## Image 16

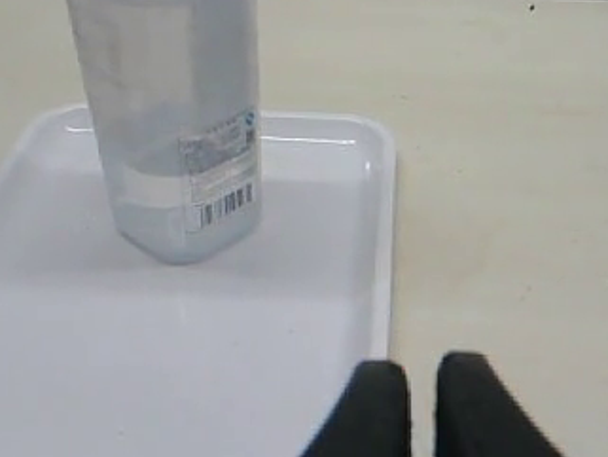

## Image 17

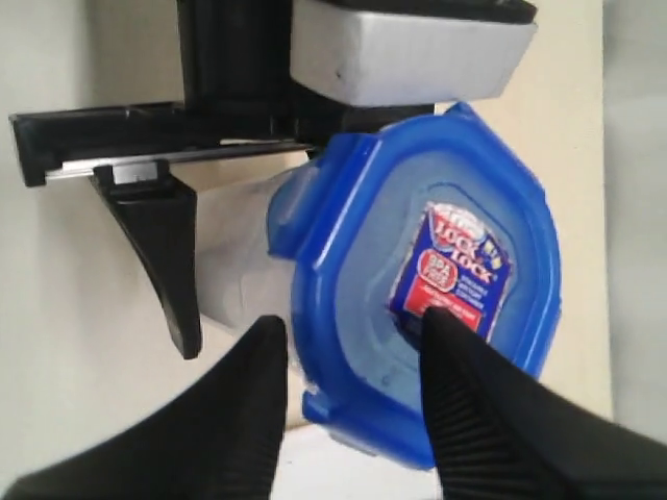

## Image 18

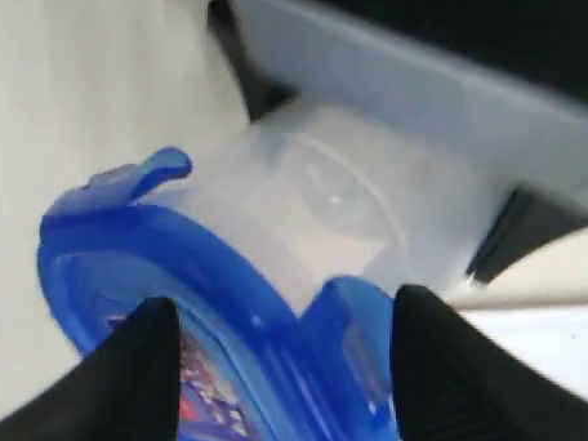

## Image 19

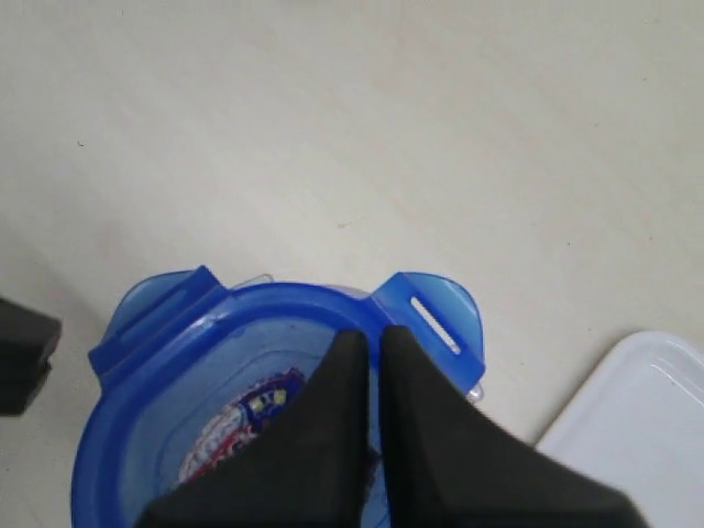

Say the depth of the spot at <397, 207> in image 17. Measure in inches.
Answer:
5.1 inches
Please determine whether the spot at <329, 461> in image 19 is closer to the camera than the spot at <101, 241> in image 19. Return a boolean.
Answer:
true
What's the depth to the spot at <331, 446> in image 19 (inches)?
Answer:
2.8 inches
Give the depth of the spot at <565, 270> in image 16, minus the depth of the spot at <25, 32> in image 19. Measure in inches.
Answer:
4.3 inches
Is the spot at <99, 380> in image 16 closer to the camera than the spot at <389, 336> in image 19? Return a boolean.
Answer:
false
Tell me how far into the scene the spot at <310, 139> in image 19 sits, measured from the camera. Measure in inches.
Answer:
12.9 inches
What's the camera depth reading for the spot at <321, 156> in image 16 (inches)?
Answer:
20.3 inches
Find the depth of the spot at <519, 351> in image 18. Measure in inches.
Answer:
12.6 inches
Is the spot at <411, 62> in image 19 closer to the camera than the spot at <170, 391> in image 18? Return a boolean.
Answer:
false
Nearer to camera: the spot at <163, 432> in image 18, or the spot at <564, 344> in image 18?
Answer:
the spot at <163, 432> in image 18
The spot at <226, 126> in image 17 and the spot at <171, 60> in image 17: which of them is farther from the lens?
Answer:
the spot at <171, 60> in image 17
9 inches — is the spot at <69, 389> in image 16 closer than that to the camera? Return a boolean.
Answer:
false
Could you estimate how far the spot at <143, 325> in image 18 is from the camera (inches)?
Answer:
3.9 inches
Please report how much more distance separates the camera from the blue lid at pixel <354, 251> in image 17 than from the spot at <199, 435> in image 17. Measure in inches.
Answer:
2.2 inches
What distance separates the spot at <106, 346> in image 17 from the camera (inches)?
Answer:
10.0 inches
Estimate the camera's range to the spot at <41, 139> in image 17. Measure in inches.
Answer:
5.6 inches
